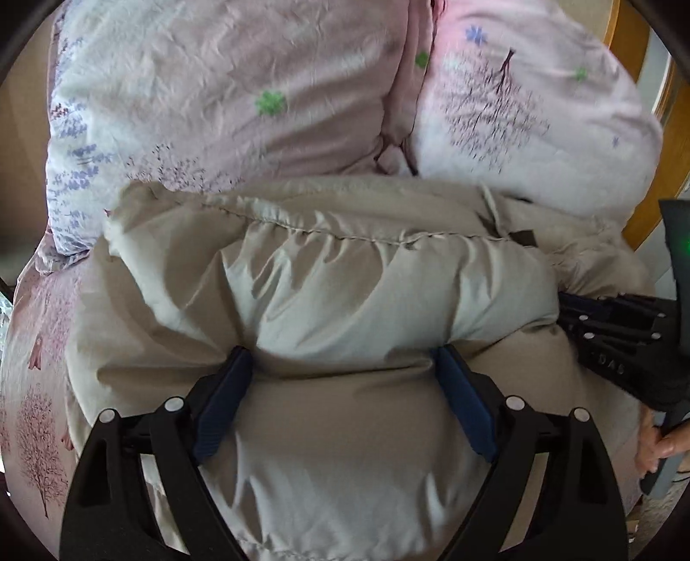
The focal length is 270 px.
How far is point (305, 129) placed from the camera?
18.9cm

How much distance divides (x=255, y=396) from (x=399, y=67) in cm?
30.3

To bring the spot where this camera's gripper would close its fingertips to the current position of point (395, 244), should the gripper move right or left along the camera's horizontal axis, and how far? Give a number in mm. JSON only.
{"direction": "right", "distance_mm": 21}

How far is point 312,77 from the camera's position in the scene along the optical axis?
0.547 ft

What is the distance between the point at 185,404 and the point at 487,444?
0.302 ft

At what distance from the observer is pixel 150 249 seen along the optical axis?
0.285 feet

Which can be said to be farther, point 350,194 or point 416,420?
point 350,194

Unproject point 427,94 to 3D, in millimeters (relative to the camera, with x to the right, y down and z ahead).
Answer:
(89, -201, 220)

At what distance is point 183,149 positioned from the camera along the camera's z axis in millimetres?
163

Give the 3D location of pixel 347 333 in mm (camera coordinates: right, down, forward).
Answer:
(1, 18, 94)

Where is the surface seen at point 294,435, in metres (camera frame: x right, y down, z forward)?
(-0.017, 0.052, 0.079)

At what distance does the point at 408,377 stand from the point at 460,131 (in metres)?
0.25

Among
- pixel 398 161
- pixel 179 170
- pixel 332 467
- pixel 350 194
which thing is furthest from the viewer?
pixel 398 161

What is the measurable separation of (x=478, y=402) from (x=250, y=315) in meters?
0.09

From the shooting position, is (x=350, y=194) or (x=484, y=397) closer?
(x=484, y=397)

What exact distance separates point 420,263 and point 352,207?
0.177 feet

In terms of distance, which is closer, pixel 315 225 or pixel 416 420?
pixel 416 420

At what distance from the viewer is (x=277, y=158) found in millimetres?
193

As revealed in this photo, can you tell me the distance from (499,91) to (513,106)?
22 mm

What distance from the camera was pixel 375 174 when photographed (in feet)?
0.87

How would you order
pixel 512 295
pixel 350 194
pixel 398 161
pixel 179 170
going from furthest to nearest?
pixel 398 161, pixel 179 170, pixel 350 194, pixel 512 295

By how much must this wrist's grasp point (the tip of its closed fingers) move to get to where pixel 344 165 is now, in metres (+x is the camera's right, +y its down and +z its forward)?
(0.000, -0.145, 0.101)

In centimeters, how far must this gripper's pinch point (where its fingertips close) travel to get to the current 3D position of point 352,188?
9.2

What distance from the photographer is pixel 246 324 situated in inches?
4.01

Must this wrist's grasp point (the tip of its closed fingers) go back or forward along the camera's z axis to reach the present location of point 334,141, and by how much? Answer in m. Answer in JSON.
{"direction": "forward", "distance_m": 0.080}

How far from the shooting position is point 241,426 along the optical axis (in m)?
0.08

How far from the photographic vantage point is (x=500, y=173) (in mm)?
236
